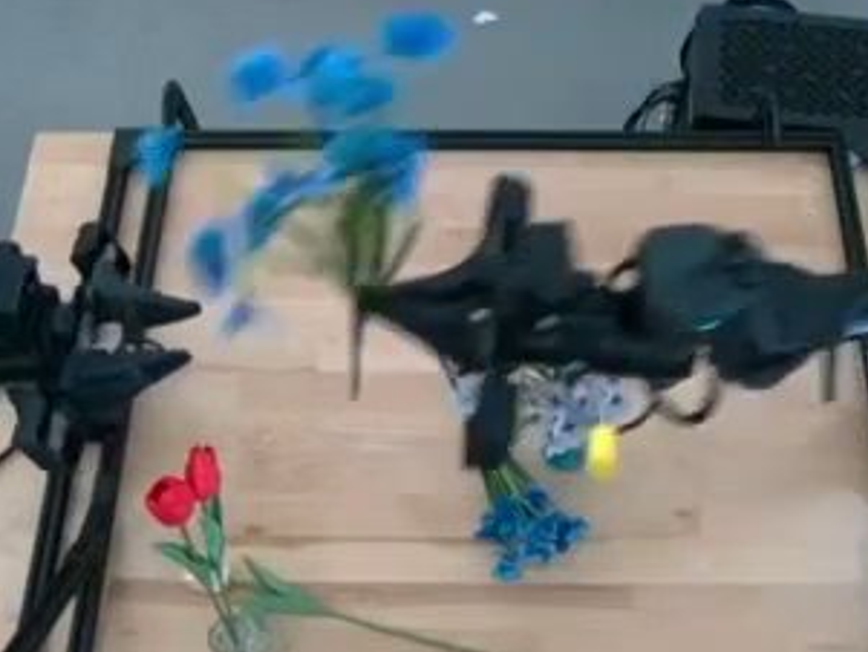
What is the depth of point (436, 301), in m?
0.576
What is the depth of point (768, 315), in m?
0.573
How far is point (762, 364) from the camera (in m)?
0.556
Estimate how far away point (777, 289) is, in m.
0.583
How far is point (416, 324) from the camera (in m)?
0.564
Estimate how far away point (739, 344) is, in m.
0.540
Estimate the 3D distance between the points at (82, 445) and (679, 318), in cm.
41.0
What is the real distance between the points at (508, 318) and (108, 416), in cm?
28.8
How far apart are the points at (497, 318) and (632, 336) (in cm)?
8.3
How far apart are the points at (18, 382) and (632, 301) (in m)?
0.419
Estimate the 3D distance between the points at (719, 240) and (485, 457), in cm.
17.9
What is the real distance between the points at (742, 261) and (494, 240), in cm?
16.7
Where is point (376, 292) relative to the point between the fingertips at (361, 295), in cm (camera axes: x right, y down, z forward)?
0.9, -0.2, -0.4
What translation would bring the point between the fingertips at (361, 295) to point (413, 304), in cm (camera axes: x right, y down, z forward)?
3.3, 0.5, -0.9
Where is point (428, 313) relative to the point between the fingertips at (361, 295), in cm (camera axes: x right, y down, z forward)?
4.2, 1.0, -1.3
